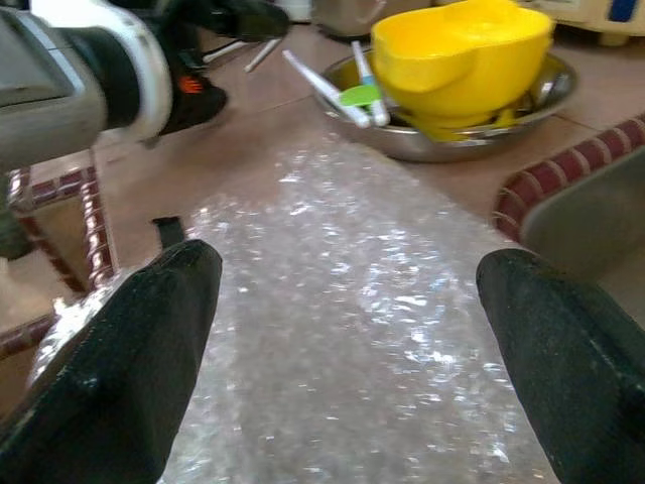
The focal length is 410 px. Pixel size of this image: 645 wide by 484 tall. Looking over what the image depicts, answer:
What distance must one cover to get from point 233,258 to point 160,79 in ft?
0.36

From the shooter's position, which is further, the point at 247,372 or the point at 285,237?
the point at 285,237

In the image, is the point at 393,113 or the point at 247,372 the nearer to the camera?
the point at 247,372

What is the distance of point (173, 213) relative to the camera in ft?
0.77

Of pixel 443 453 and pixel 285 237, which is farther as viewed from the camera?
pixel 285 237

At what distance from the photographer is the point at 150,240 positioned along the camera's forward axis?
218 mm

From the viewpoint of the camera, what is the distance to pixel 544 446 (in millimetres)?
74

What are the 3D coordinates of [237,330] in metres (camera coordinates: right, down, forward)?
(-0.027, 0.029, 0.126)

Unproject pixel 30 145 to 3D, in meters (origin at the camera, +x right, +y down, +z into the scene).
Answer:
(-0.115, -0.036, 0.158)

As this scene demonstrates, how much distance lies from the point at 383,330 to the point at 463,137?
0.443 feet

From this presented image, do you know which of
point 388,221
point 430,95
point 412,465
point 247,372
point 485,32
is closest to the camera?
point 412,465

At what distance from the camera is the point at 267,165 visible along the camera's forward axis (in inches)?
10.28

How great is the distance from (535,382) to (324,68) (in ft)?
1.21

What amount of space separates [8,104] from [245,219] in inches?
3.74

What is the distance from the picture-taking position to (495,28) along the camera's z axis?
280mm

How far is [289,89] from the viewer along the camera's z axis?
14.13 inches

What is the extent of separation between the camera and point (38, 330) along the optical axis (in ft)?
1.07

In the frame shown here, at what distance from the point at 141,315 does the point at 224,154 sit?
0.23 metres

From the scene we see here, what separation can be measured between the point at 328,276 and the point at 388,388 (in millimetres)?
42

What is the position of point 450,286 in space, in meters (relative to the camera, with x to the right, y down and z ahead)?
(0.037, 0.015, 0.118)

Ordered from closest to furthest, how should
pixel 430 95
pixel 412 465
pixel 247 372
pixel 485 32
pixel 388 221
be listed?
pixel 412 465 → pixel 247 372 → pixel 388 221 → pixel 430 95 → pixel 485 32

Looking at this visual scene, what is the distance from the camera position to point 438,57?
0.669ft

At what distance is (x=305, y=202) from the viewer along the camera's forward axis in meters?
0.16
